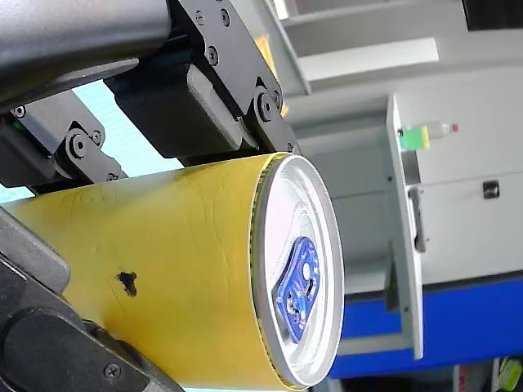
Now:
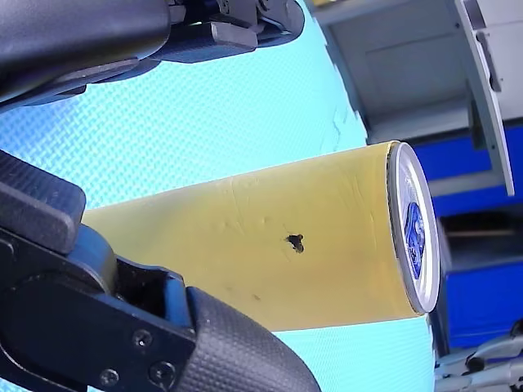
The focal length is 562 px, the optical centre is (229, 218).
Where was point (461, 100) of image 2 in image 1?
[381, 261]
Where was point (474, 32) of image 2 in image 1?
[406, 187]
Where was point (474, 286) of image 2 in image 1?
out of view
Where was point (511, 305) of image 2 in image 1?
out of view
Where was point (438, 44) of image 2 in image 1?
[367, 201]
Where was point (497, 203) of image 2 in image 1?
[402, 367]
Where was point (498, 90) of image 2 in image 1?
[422, 250]
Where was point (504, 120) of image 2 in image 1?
[425, 284]
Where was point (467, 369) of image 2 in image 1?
out of view
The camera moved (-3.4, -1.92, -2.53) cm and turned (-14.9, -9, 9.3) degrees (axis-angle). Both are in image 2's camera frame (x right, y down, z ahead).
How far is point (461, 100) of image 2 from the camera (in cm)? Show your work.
In image 1: (381, 261)
Lens distortion: too large to triangulate
Depth by eye ≈ 217.3 cm
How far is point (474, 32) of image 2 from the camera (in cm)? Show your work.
In image 1: (406, 187)
Lens distortion: too large to triangulate
Depth by eye ≈ 141.1 cm
